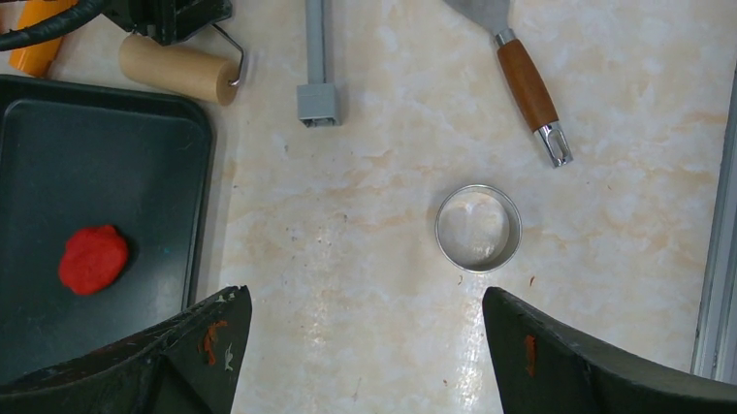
> Is the wooden rolling pin @ (176, 68) wider than a width of 2cm? (Y/N)
Y
> if the fingers only open to 13cm, is the red dough @ (95, 256) narrow enough for them? (Y/N)
Y
> With the gripper camera fixed, should the red dough @ (95, 256) be shifted right or left to centre it horizontally?
right
> To put the black tray @ (87, 155) at the wooden rolling pin @ (176, 68), which way in the frame must it move? Answer with up or down.
up
> In the image, should the black tray @ (87, 155) move up or down to reach the red dough @ (95, 256)?
down
> Which side of the image should the black tray @ (87, 155) move toward to become horizontally centred?
right
